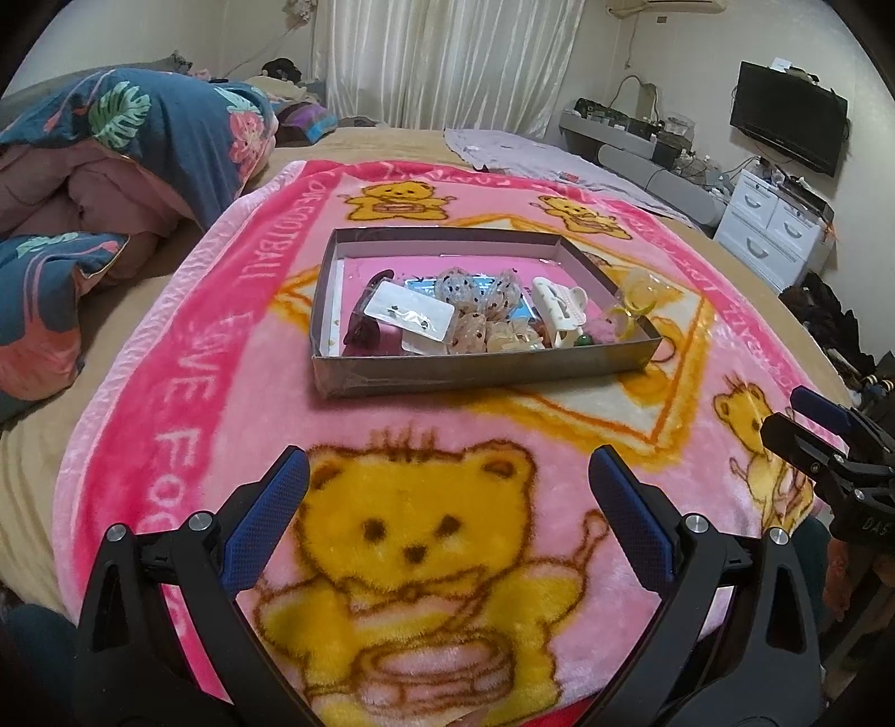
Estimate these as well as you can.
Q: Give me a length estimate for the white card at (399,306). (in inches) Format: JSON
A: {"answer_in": 2.6}
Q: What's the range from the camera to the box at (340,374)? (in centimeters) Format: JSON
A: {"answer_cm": 22.3}
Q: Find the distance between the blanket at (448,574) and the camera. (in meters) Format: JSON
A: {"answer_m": 0.156}
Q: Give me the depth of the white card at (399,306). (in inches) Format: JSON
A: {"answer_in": 10.4}
